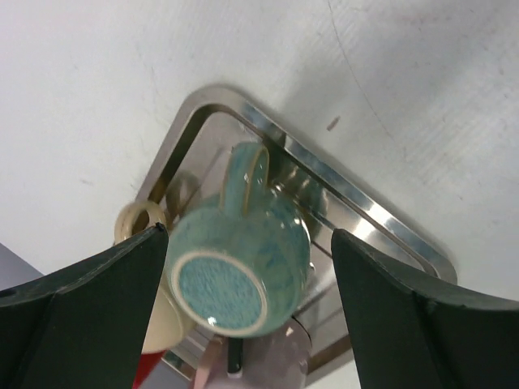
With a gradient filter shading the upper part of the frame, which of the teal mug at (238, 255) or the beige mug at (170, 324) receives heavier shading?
the teal mug
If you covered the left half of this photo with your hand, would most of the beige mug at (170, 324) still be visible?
no
